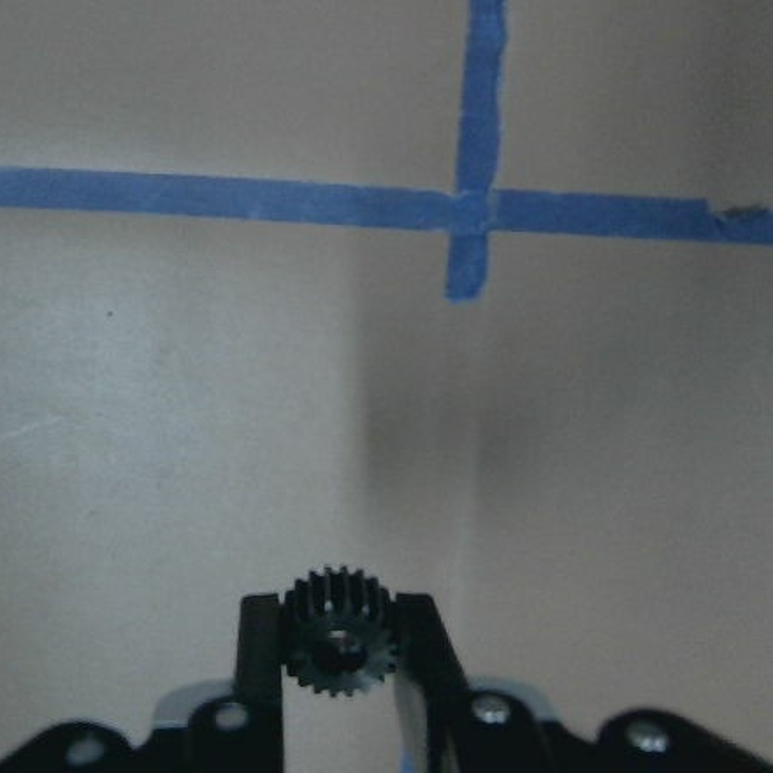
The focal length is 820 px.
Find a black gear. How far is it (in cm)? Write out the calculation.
Pixel: (339, 640)
Opposite edges: (337, 569), (342, 690)
Size in the image = sqrt((342 - 337)^2 + (690 - 569)^2) = 121 px
True size: about 2.2 cm
Distance = focal length * true size / size in the image = 820 * 2.2 / 121 = 14.9 cm
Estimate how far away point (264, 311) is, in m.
0.21
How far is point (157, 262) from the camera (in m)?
0.21
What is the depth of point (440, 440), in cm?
20.7
